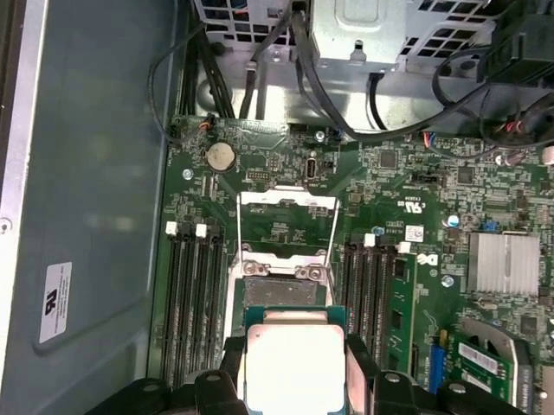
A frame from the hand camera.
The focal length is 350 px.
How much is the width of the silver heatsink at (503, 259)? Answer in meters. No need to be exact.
About 0.05 m.

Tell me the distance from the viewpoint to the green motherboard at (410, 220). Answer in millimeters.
About 251 mm.

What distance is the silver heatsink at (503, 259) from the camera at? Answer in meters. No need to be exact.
About 0.24 m.

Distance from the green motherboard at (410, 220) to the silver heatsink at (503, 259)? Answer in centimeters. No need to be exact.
About 7 cm.

